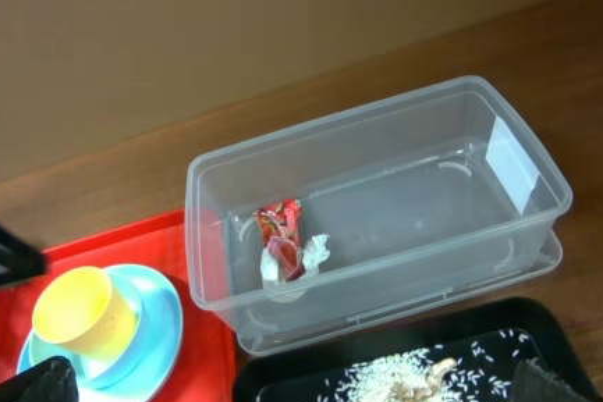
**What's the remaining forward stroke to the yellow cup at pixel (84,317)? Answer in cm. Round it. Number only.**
26

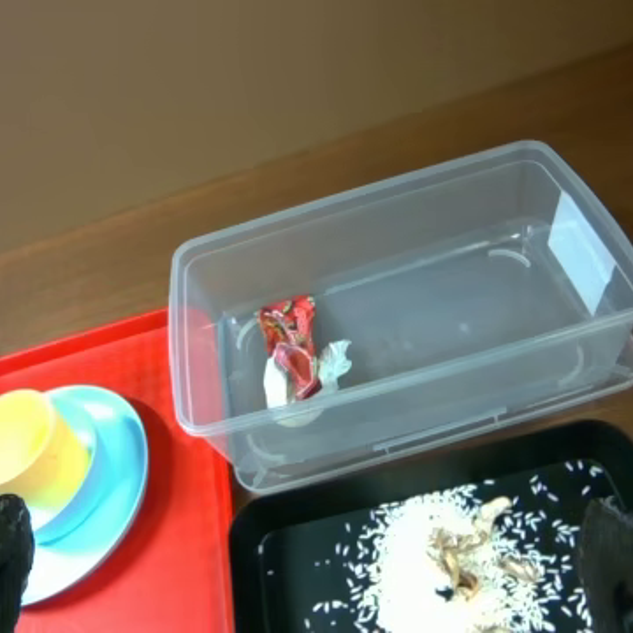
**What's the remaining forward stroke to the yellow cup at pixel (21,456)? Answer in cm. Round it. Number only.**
25

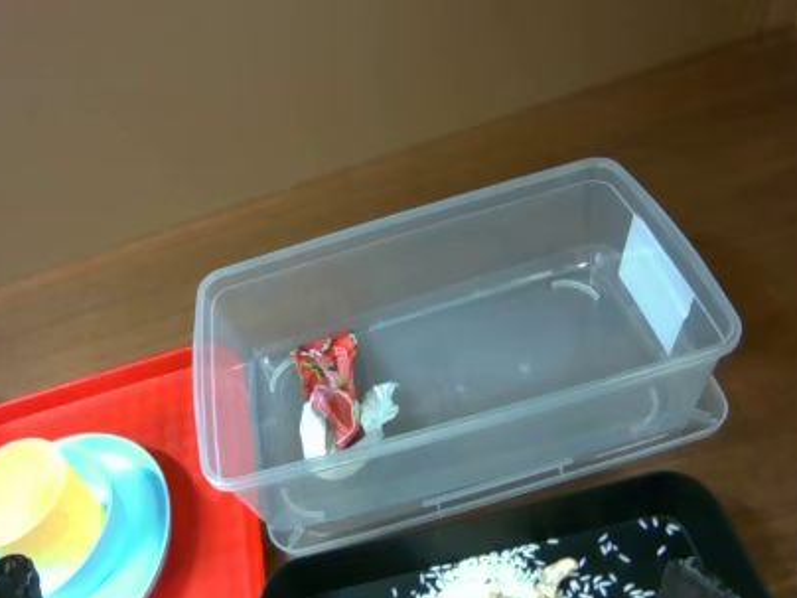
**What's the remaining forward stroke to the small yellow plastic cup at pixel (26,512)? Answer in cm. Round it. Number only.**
25

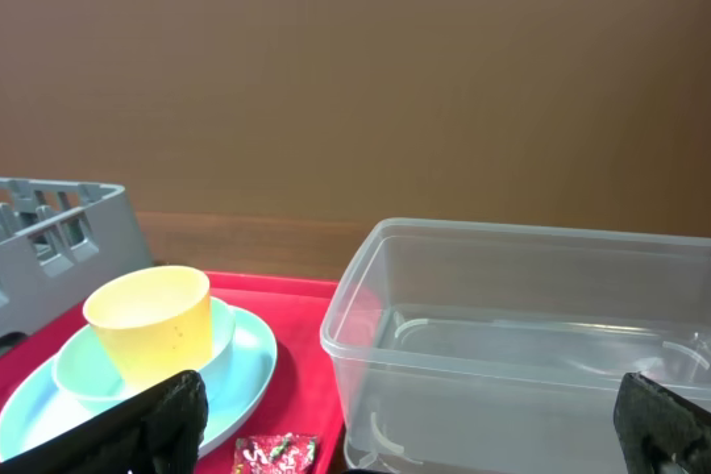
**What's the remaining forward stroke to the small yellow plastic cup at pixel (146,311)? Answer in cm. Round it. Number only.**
17

